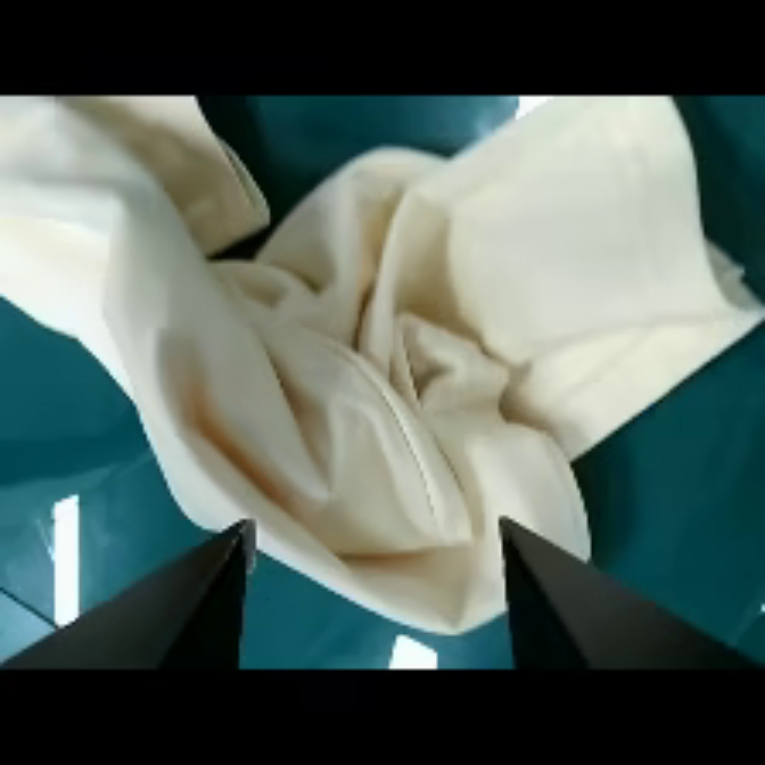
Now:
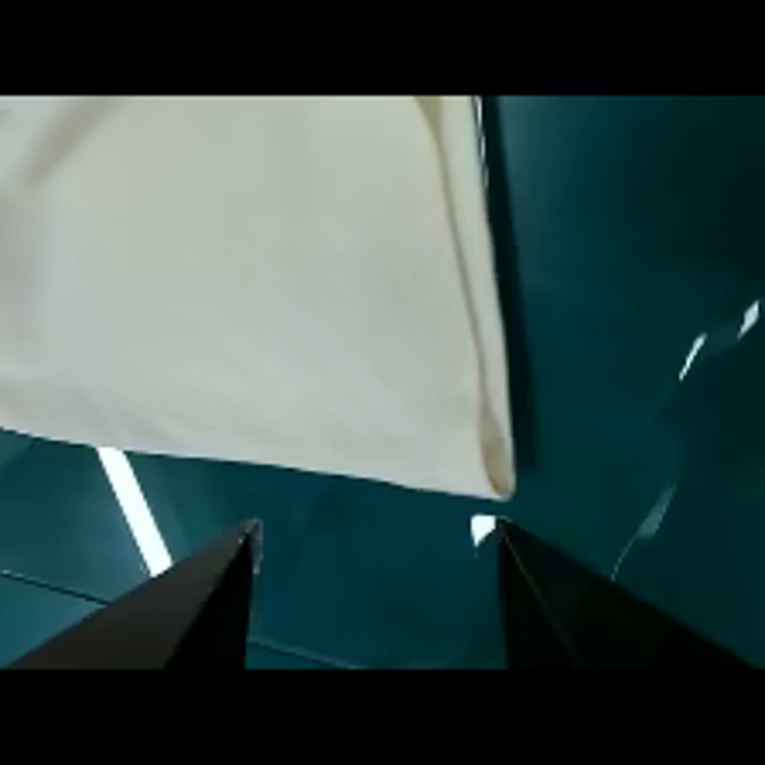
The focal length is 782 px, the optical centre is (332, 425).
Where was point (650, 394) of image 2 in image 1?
out of view
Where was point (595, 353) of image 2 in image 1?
out of view
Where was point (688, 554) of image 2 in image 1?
out of view
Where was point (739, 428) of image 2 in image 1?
out of view
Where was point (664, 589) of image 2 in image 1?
out of view
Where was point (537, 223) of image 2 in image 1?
out of view
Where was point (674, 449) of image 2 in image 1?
out of view
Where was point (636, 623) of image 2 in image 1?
on the gripper
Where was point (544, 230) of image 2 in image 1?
out of view
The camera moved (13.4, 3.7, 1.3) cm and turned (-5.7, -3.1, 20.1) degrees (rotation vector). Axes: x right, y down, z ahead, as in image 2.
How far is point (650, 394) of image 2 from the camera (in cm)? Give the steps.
Match in image 1: out of view, so can't triangulate
Depth ≈ 23.7 cm
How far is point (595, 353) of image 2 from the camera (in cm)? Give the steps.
Match in image 1: out of view, so can't triangulate
Depth ≈ 23.8 cm
